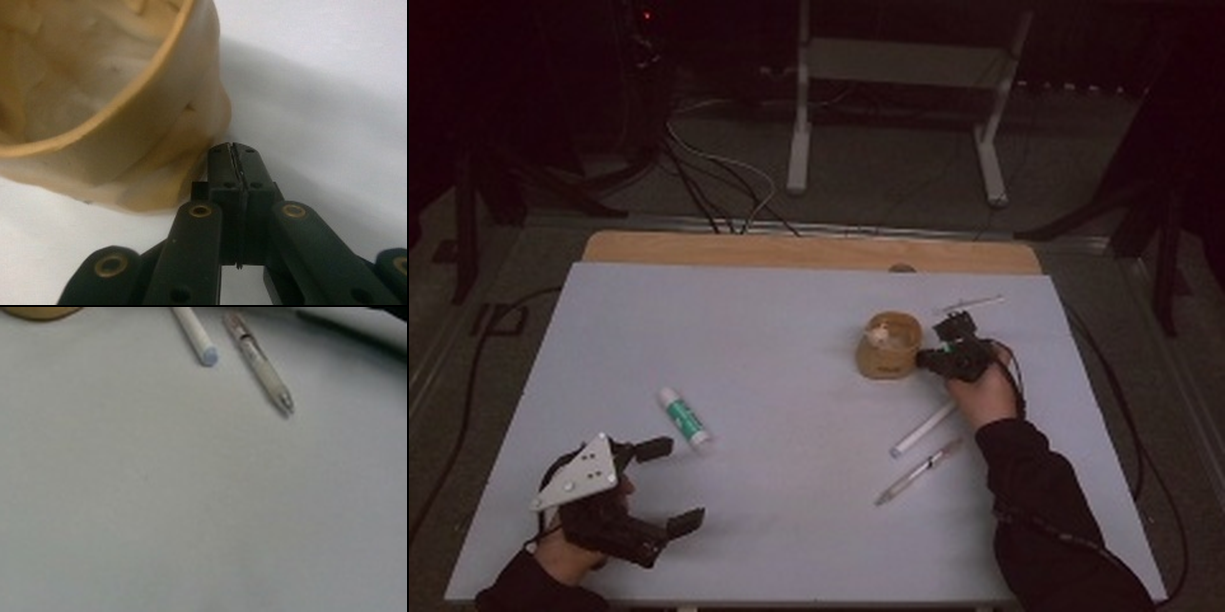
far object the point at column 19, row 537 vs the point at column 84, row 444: the point at column 84, row 444
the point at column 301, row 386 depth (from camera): 36 centimetres
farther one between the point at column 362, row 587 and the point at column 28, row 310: the point at column 28, row 310
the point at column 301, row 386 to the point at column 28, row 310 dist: 20 centimetres
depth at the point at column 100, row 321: 37 centimetres
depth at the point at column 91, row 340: 35 centimetres
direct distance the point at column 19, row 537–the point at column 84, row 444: 7 centimetres
